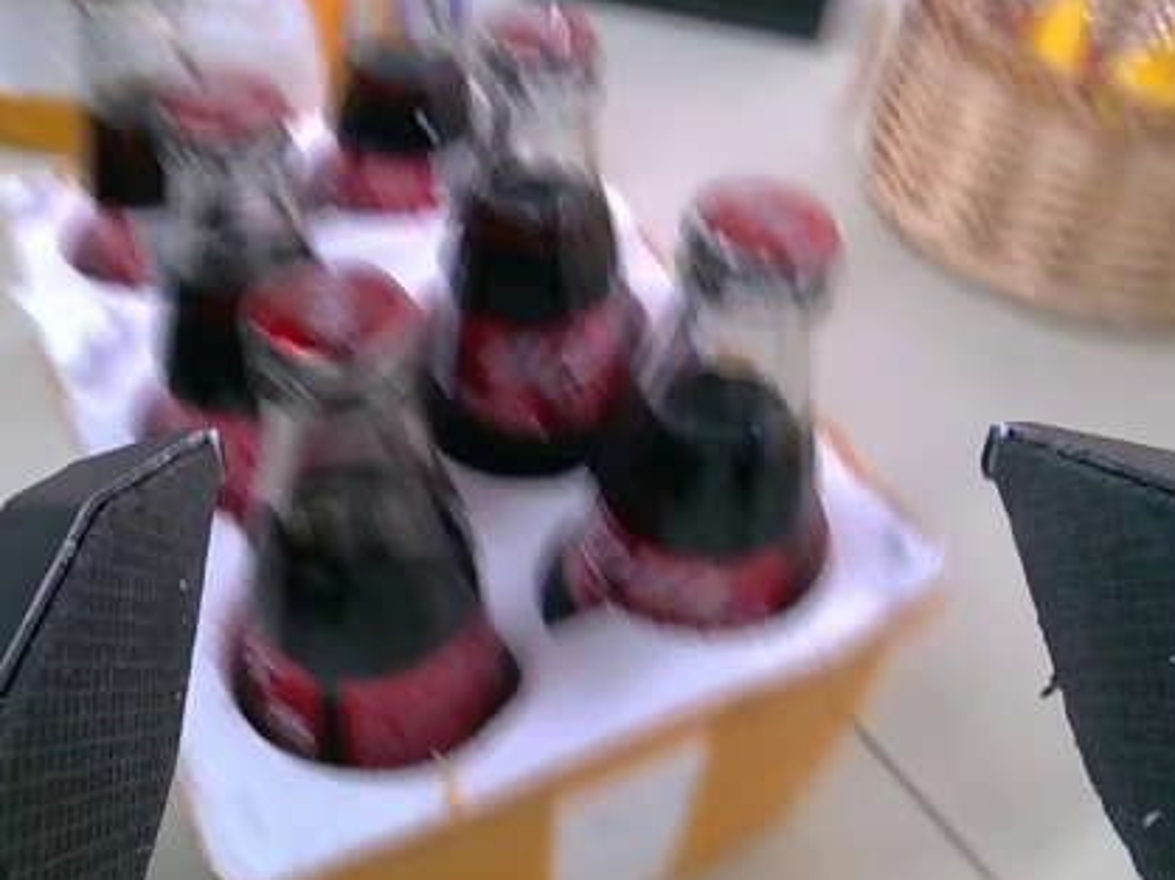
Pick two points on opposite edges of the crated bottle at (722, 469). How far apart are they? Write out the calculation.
Physical span: about 8.8 cm
Opposite edges: (663, 622), (826, 208)
Span in pixels = sqrt((826 - 663)^2 + (622 - 208)^2) = 445 px
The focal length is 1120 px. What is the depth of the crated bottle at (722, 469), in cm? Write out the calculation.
Distance = focal length * physical span / span in pixels = 1120 * 8.8 / 445 = 22.1 cm
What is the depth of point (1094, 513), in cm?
8.5
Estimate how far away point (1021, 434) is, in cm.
9.9
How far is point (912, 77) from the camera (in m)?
0.482
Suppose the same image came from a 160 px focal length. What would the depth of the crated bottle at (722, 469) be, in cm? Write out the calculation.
Distance = focal length * physical span / span in pixels = 160 * 8.8 / 445 = 3.2 cm
